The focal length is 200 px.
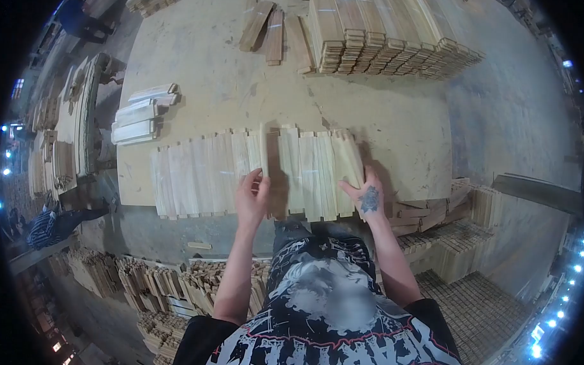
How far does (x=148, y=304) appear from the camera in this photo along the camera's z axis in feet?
4.336

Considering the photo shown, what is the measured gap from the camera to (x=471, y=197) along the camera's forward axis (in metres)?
1.021

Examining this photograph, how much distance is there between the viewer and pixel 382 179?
0.521 metres

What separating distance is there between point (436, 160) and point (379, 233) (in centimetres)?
34.4

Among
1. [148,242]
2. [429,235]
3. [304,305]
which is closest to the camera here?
[304,305]

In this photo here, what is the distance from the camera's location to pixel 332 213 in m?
0.525

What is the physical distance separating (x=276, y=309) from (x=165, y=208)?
50.8 cm

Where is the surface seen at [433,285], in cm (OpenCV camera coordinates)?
(106.5, 76.8, 103.4)

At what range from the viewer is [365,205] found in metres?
0.415

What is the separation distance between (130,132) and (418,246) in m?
1.632

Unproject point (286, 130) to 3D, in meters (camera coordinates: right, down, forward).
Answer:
(-0.014, -0.137, 0.509)

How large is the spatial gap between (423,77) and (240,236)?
0.705 m

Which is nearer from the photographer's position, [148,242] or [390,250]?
[390,250]

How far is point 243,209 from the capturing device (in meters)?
0.429

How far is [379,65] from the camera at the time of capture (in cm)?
41.7

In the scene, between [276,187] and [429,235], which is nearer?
[276,187]

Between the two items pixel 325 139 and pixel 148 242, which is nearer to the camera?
pixel 325 139

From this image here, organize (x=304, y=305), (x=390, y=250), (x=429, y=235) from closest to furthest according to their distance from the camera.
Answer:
(x=304, y=305), (x=390, y=250), (x=429, y=235)

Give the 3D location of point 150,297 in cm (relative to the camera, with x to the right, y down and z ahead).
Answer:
(-144.7, 114.8, 133.5)

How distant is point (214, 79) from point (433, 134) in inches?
27.56

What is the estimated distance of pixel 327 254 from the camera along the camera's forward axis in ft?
1.584

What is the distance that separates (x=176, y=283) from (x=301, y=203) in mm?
1599

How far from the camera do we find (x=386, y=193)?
52.4 centimetres
